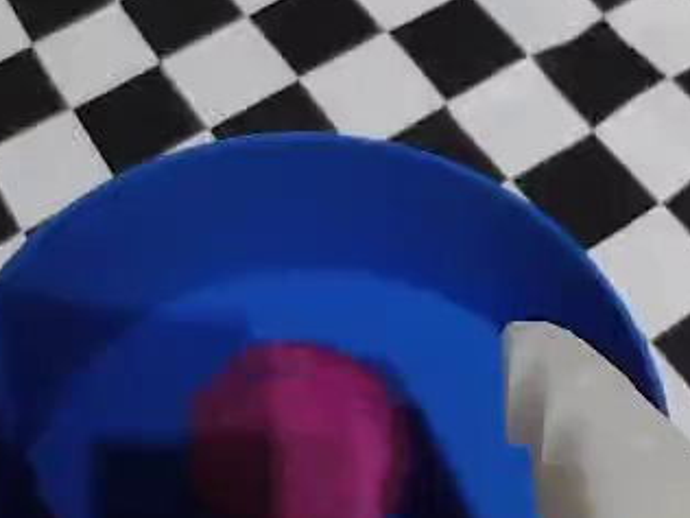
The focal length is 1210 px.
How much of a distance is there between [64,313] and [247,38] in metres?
0.079

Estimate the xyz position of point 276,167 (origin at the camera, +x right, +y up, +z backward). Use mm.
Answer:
(-11, 14, -184)

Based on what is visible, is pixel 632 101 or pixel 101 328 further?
pixel 632 101

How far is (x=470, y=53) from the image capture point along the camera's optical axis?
0.777 feet

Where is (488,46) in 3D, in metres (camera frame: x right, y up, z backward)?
(0.029, 0.042, -0.238)

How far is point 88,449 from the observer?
0.197 meters

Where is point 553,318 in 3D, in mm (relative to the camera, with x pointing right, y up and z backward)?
(32, -9, -183)

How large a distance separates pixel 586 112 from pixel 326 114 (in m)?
0.050

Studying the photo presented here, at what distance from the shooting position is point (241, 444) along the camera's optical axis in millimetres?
186

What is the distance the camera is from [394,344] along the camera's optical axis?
0.205 m

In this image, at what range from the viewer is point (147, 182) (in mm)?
179

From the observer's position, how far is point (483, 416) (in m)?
0.198

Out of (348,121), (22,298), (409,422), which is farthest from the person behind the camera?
(348,121)

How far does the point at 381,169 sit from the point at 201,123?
0.060m

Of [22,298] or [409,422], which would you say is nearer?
[22,298]

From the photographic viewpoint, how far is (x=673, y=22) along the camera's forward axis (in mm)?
239

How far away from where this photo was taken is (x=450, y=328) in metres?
0.206

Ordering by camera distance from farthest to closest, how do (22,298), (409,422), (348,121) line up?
(348,121), (409,422), (22,298)

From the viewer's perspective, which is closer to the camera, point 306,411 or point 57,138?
point 306,411

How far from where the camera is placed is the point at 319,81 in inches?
9.24

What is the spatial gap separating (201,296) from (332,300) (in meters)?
0.023

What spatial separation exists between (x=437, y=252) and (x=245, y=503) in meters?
0.052

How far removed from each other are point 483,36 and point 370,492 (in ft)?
0.330
